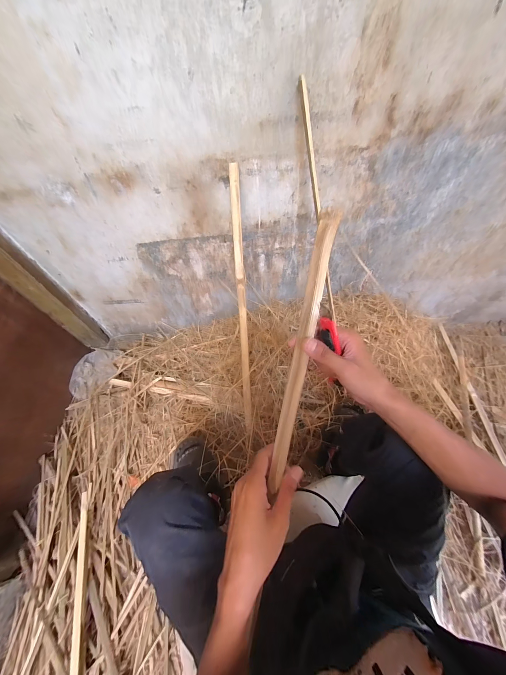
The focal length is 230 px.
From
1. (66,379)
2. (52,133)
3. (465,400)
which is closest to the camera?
(52,133)

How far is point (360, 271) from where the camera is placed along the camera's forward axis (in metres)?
0.897

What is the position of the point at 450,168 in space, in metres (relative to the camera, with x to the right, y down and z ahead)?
(0.516, -0.441, 0.609)

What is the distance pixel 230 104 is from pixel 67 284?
847mm

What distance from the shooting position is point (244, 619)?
0.243 meters

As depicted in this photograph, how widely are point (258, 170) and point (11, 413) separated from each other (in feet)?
3.713

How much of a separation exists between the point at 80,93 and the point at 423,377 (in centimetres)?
121.5

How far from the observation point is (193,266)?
34.04 inches

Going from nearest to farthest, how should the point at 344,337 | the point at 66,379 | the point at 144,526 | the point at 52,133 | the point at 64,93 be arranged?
the point at 344,337 → the point at 144,526 → the point at 64,93 → the point at 52,133 → the point at 66,379

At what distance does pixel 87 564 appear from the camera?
2.257 feet

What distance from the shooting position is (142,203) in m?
0.676

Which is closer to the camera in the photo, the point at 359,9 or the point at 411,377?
the point at 359,9

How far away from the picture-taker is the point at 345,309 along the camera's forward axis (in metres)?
0.895

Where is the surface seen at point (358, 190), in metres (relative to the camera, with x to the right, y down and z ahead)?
(0.299, -0.414, 0.656)

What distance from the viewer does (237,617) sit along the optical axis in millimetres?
245

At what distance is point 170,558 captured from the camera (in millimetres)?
350

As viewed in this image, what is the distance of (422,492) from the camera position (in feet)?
1.331

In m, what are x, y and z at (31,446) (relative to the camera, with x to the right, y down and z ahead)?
(-0.813, 0.401, 0.855)

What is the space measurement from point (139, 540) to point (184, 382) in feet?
2.010

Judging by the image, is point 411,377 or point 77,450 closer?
point 411,377

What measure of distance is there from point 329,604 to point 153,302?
1.012m

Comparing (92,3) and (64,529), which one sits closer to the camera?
(92,3)

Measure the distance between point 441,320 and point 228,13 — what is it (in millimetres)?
1218
